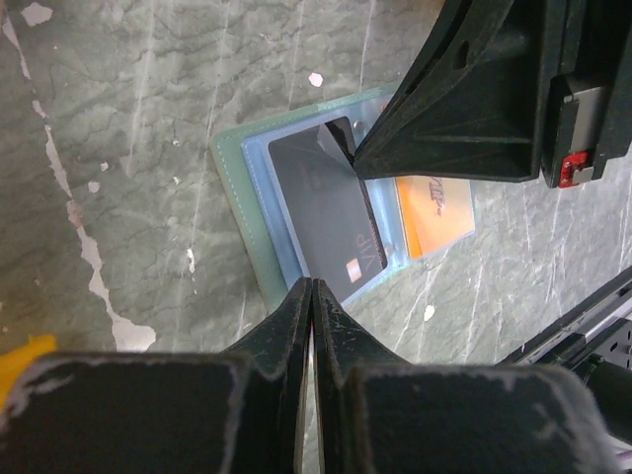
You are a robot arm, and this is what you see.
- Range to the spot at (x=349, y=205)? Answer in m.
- ~0.198 meters.
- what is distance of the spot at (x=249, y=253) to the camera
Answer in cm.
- ~18.1 centimeters.
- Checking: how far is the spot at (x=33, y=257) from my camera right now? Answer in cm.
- ~13.9 centimeters.
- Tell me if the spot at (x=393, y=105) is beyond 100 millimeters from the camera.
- Yes.
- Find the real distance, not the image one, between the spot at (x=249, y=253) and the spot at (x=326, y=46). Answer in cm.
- ~10.8 centimeters.
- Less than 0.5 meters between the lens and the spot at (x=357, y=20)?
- Yes.
